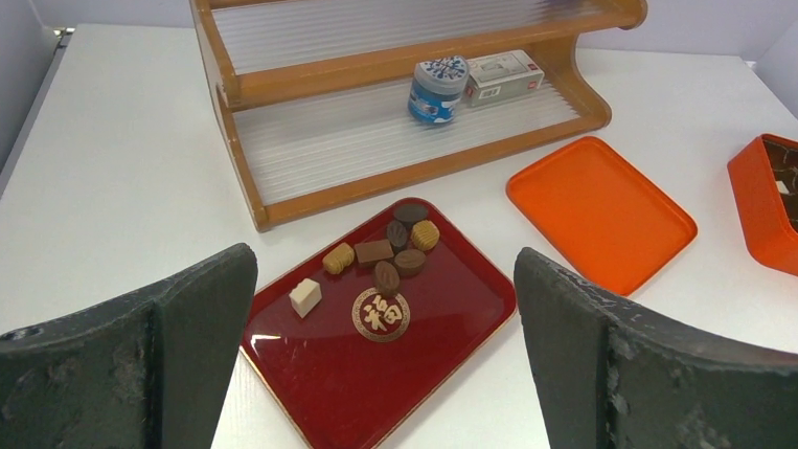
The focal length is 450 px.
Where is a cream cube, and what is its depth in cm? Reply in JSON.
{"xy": [305, 294], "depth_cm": 40.9}
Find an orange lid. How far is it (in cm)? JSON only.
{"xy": [600, 212], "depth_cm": 55.3}
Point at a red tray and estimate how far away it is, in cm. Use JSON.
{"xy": [348, 383], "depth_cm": 39.2}
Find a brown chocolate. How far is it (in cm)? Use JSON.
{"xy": [385, 273], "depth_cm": 44.3}
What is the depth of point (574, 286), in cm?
10.4
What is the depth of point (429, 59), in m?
0.44
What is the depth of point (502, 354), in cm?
43.1
